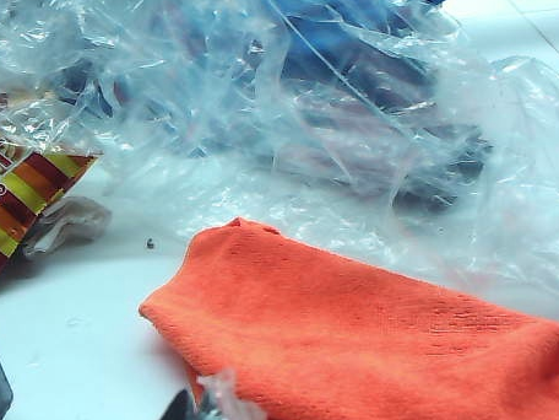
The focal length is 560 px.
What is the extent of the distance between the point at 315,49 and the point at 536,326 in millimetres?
194

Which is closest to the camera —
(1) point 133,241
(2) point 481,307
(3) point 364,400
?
(3) point 364,400

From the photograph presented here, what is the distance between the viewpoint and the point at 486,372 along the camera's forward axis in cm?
23.4

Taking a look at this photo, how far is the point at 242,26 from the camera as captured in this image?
327 millimetres

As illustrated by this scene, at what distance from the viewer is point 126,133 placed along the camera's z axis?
385 mm

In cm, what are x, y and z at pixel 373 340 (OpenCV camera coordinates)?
(4.4, 6.2, 27.2)

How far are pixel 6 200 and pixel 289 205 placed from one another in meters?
0.20

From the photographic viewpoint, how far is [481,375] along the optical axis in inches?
9.21

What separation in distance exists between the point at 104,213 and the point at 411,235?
21.7 cm

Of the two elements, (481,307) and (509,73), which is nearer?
(481,307)

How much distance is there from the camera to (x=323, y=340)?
0.28 meters

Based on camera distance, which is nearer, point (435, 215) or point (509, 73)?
point (509, 73)

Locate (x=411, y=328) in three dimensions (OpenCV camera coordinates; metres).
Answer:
(0.063, 0.056, 0.275)

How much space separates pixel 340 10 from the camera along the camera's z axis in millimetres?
330

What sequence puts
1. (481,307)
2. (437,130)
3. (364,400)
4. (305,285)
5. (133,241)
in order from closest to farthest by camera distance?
(364,400), (481,307), (305,285), (437,130), (133,241)

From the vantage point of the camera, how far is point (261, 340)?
283 millimetres

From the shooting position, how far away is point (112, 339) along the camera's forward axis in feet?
1.05

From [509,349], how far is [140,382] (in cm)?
17.7

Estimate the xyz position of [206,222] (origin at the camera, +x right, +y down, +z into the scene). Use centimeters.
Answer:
(-5.2, 0.9, 39.9)

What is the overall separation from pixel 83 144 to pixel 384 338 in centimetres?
24.6

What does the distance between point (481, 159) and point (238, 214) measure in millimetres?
165

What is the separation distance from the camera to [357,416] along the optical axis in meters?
0.23

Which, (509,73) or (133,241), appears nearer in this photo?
(509,73)
